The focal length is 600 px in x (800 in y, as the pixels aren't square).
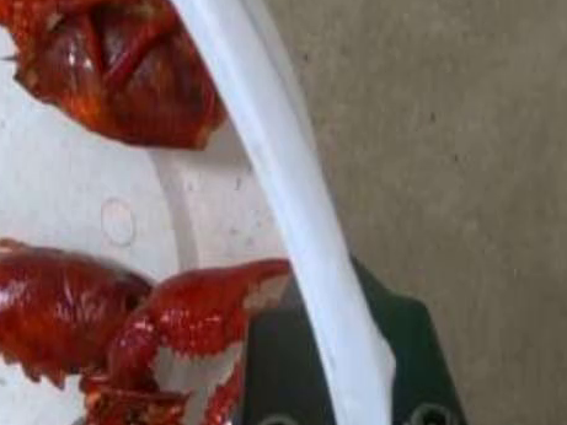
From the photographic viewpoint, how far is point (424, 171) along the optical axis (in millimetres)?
744

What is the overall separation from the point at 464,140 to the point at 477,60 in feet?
0.23

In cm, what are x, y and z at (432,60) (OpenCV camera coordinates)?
(17.8, -13.6, 72.4)

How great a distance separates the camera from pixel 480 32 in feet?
2.29

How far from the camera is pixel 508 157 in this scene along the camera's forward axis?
0.70m

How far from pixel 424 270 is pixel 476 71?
0.19 m

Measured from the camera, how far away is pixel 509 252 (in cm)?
71.3

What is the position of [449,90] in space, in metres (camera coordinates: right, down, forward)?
(0.198, -0.109, 0.720)

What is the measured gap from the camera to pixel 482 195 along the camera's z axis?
2.359ft

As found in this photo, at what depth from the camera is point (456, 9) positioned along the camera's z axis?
70.6 cm

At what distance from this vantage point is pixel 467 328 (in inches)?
29.27

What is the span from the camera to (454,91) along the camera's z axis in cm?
71.8

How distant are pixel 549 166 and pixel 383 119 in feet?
0.65

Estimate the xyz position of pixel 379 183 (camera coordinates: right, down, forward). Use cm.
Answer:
(12.3, -2.7, 76.9)

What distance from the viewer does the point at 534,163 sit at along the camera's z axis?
2.266ft
